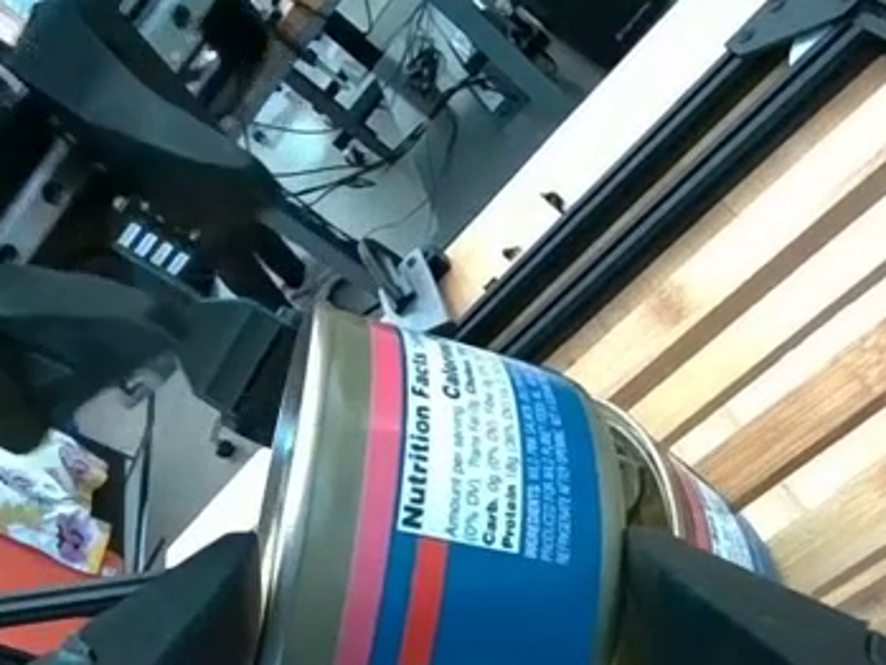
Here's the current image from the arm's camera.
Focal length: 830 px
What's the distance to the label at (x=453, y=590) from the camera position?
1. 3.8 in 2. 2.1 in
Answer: 1. 3.8 in
